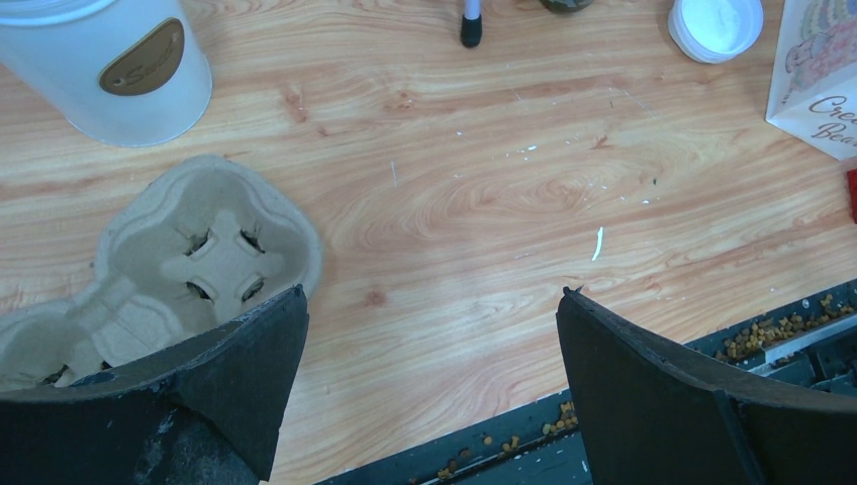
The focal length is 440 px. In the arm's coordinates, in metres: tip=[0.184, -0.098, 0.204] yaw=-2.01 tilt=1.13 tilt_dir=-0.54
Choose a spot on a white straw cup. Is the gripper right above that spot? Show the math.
White straw cup: at (91, 86)
Spot straight below the gripper: (374, 325)
Gap right in the image ≈ -0.174 m
Gap up in the image ≈ 0.123 m
Image right, in the arm's axes = (cos(yaw), sin(yaw)) = (cos(-2.01), sin(-2.01)) = (-0.425, -0.905)
Image up, in the arm's axes = (-sin(yaw), cos(yaw)) = (0.905, -0.425)
Move = gap right * image right + gap up * image up = -0.174 * (-0.425, -0.905) + 0.123 * (0.905, -0.425) = (0.185, 0.105) m
Goal = tip + move = (0.184, -0.098) + (0.185, 0.105) = (0.369, 0.007) m
Distance to move = sqrt(0.185^2 + 0.105^2) = 0.213 m
Lined up (within 0.02 m)? 0.213 >= 0.02, so no
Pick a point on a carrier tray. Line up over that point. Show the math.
Carrier tray: at (201, 244)
Spot straight below the gripper: (374, 325)
Gap right in the image ≈ -0.119 m
Gap up in the image ≈ 0.047 m
Image right, in the arm's axes = (cos(yaw), sin(yaw)) = (cos(-2.01), sin(-2.01)) = (-0.425, -0.905)
Image up, in the arm's axes = (-sin(yaw), cos(yaw)) = (0.905, -0.425)
Move = gap right * image right + gap up * image up = -0.119 * (-0.425, -0.905) + 0.047 * (0.905, -0.425) = (0.093, 0.088) m
Goal = tip + move = (0.184, -0.098) + (0.093, 0.088) = (0.277, -0.010) m
Distance to move = sqrt(0.093^2 + 0.088^2) = 0.128 m
Lined up before moving (within 0.02 m)? 0.128 >= 0.02, so no
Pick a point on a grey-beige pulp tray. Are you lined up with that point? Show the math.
Grey-beige pulp tray: at (131, 227)
Spot straight below the gripper: (374, 325)
Gap right in the image ≈ -0.142 m
Gap up in the image ≈ 0.044 m
Image right, in the arm's axes = (cos(yaw), sin(yaw)) = (cos(-2.01), sin(-2.01)) = (-0.425, -0.905)
Image up, in the arm's axes = (-sin(yaw), cos(yaw)) = (0.905, -0.425)
Move = gap right * image right + gap up * image up = -0.142 * (-0.425, -0.905) + 0.044 * (0.905, -0.425) = (0.100, 0.110) m
Goal = tip + move = (0.184, -0.098) + (0.100, 0.110) = (0.284, 0.012) m
Distance to move = sqrt(0.100^2 + 0.110^2) = 0.149 m
Lined up (within 0.02 m)? 0.149 >= 0.02, so no
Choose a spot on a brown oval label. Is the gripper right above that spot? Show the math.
Brown oval label: at (143, 58)
Spot straight below the gripper: (374, 325)
Gap right in the image ≈ -0.148 m
Gap up in the image ≈ 0.141 m
Image right, in the arm's axes = (cos(yaw), sin(yaw)) = (cos(-2.01), sin(-2.01)) = (-0.425, -0.905)
Image up, in the arm's axes = (-sin(yaw), cos(yaw)) = (0.905, -0.425)
Move = gap right * image right + gap up * image up = -0.148 * (-0.425, -0.905) + 0.141 * (0.905, -0.425) = (0.191, 0.074) m
Goal = tip + move = (0.184, -0.098) + (0.191, 0.074) = (0.375, -0.024) m
Distance to move = sqrt(0.191^2 + 0.074^2) = 0.205 m
Lined up (within 0.02 m)? 0.205 >= 0.02, so no
